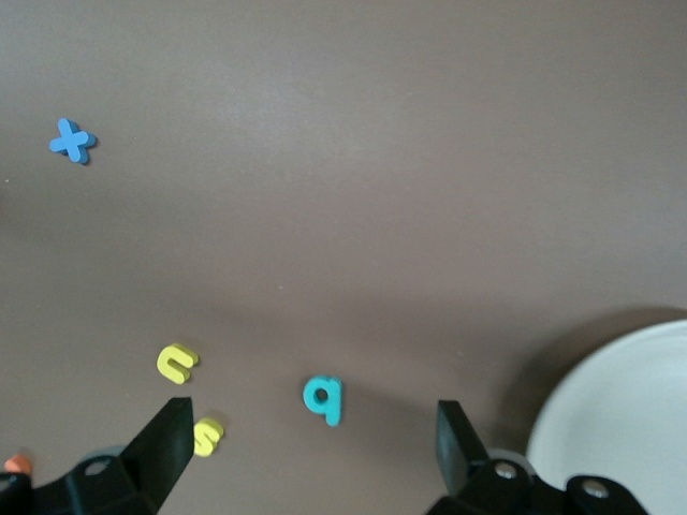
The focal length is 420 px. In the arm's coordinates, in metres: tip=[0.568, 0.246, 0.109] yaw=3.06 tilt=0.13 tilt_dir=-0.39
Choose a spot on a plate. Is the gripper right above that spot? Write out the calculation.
Plate: pixel (612, 423)
Spot straight below the gripper: (350, 334)
Offset right in the image ~ 0.166 m
Offset up in the image ~ -0.054 m
Image right, in the arm's axes = (cos(yaw), sin(yaw)) = (cos(3.06), sin(3.06)) = (-0.997, 0.082)
Image up, in the arm's axes = (-sin(yaw), cos(yaw)) = (-0.082, -0.997)
Move = offset right * image right + offset up * image up = 0.166 * (-0.997, 0.082) + (-0.054) * (-0.082, -0.997) = (-0.161, 0.067) m
Goal = tip + move = (0.568, 0.246) + (-0.161, 0.067) = (0.407, 0.313) m
Length of the move = sqrt((-0.161)**2 + 0.067**2) = 0.174 m
Lined up (within 0.02 m)? 0.174 >= 0.02, so no
